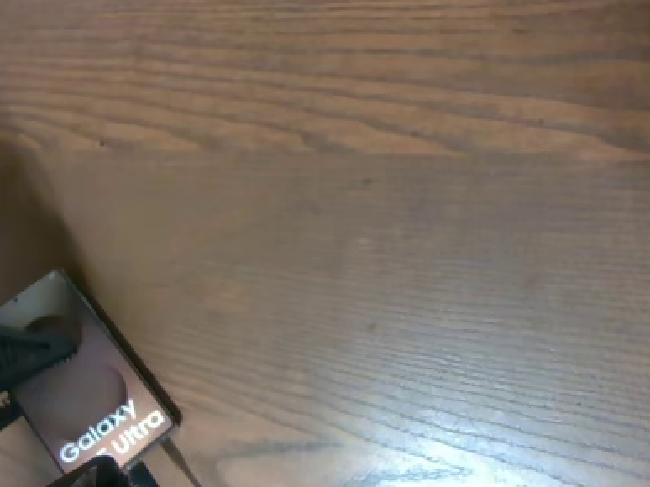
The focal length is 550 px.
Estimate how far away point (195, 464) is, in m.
0.379
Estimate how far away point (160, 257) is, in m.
0.388
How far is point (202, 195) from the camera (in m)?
0.374
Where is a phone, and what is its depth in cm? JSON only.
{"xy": [96, 405], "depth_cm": 38.6}
